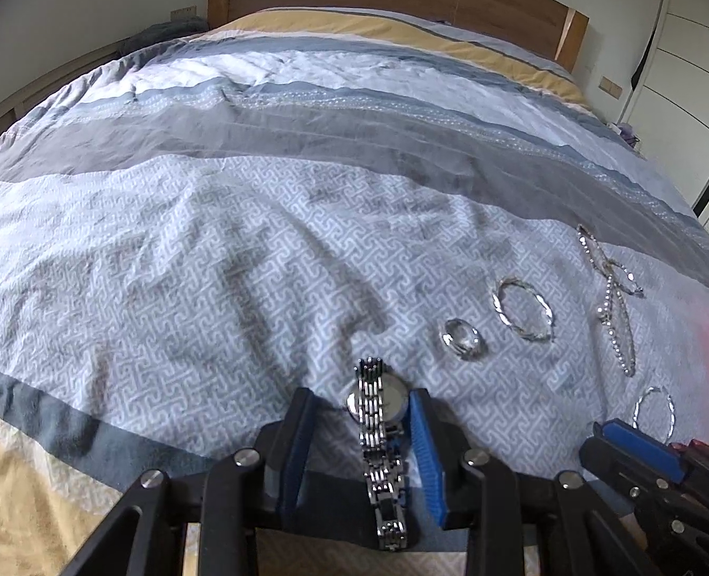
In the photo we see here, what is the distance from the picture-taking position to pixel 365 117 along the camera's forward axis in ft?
0.930

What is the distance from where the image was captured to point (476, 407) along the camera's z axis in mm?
111

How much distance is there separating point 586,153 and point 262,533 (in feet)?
1.937

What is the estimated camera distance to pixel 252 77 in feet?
1.257

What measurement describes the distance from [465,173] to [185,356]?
8.56 inches

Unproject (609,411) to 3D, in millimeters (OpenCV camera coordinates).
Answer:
(128, 59, 115)

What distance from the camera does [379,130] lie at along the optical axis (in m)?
0.260

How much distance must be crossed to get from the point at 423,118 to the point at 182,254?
11.52 inches

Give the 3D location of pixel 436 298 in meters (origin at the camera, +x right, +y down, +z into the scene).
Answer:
(0.037, 0.005, 0.143)

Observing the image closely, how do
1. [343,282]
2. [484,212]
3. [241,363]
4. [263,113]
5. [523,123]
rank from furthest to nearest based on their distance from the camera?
[523,123] > [263,113] > [484,212] > [343,282] > [241,363]

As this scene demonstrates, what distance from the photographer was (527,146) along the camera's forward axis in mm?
325

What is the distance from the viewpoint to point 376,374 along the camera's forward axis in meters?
0.112

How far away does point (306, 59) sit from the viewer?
1.672 feet

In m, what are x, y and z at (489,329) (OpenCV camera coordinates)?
(0.061, 0.018, 0.137)

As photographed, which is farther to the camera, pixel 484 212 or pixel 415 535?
pixel 484 212

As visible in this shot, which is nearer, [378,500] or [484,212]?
[378,500]

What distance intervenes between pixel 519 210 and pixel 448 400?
162 mm

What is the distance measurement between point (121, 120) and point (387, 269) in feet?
1.268

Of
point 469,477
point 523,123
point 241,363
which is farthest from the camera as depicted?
point 523,123

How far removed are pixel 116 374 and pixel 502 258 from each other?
0.652ft

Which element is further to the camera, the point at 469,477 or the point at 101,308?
the point at 101,308

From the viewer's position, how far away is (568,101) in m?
0.868

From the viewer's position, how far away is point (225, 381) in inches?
4.12
